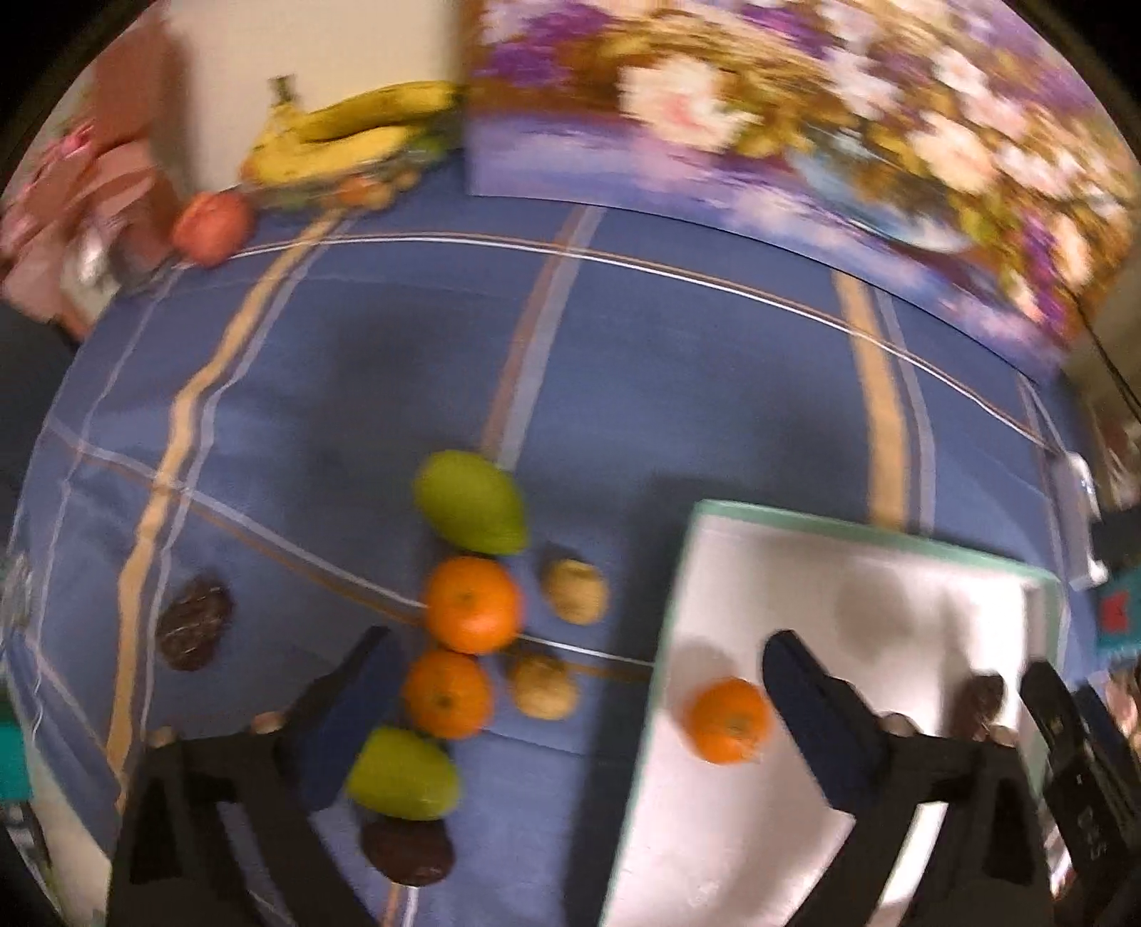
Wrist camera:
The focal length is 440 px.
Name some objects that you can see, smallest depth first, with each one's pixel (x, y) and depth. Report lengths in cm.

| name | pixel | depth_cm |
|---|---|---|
| green lemon | [398, 773] | 12.7 |
| orange fruit | [728, 721] | 13.6 |
| orange fruit | [446, 694] | 14.3 |
| orange fruit | [473, 605] | 15.2 |
| green lemon | [475, 505] | 16.2 |
| white tray | [905, 620] | 17.6 |
| orange fruit | [353, 191] | 25.9 |

